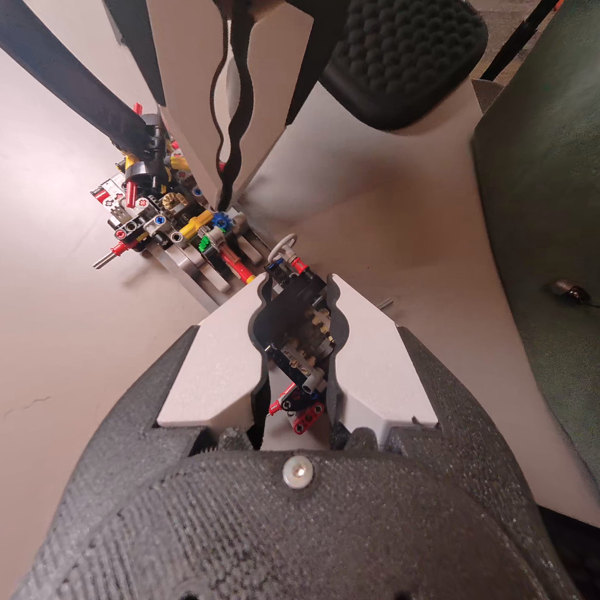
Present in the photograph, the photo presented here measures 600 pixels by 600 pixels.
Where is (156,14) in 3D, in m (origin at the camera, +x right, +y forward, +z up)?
(-0.048, 0.085, 0.096)

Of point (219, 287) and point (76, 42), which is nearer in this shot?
point (219, 287)

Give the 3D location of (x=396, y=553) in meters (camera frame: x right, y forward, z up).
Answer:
(0.016, 0.041, -0.041)

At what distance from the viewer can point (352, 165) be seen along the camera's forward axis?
226mm

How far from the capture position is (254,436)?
0.175 metres

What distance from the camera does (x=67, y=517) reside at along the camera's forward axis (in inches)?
1.85

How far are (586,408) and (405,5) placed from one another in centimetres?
37.9

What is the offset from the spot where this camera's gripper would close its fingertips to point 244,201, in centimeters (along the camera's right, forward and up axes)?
(-4.5, 5.4, 6.6)

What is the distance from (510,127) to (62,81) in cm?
29.4

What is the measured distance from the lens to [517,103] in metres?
0.201

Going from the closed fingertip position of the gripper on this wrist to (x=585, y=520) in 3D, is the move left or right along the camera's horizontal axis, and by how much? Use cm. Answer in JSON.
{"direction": "right", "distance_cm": 22.4}

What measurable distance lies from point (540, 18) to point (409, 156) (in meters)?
0.573

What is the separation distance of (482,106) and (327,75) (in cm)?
17.7

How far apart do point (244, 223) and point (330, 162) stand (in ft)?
0.338

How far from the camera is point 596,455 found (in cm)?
18.8

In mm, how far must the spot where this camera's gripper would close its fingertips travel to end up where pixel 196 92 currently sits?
97

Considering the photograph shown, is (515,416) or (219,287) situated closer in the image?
(219,287)

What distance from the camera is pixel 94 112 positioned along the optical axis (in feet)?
0.384

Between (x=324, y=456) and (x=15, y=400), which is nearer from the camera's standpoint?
(x=324, y=456)

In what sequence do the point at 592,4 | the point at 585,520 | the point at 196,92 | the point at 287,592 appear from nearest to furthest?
the point at 287,592 < the point at 196,92 < the point at 592,4 < the point at 585,520

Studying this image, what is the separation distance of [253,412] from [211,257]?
5.00 inches

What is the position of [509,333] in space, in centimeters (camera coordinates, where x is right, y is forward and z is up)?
(18.1, 21.8, -2.9)

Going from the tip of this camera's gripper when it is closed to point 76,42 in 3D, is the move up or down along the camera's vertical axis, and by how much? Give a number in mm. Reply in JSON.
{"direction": "up", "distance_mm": 200}

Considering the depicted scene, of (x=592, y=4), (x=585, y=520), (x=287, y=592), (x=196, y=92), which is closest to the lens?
(x=287, y=592)

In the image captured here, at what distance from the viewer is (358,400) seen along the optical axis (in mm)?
68

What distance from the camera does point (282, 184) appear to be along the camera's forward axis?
0.213m

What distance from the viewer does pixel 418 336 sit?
0.207 meters
